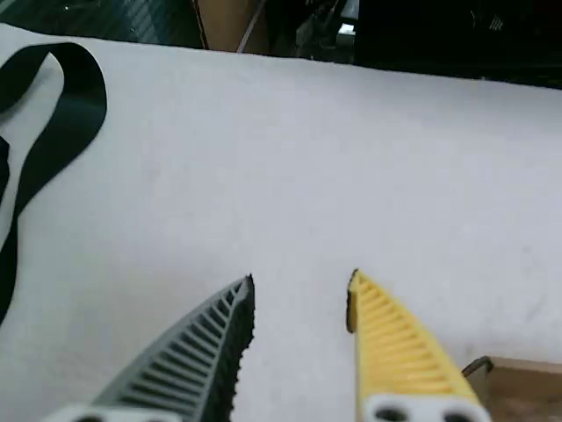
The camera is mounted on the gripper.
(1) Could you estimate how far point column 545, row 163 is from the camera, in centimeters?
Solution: about 32.5 cm
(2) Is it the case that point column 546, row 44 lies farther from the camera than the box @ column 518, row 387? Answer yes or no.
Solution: yes
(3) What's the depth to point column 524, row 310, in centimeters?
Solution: about 25.6 cm
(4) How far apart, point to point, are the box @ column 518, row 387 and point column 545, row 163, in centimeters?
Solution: about 19.8 cm
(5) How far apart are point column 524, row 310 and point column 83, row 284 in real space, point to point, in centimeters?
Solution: about 29.3 cm
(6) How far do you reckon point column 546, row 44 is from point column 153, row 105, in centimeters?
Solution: about 47.0 cm
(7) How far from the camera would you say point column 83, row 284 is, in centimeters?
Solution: about 27.3 cm
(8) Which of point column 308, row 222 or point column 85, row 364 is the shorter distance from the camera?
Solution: point column 85, row 364
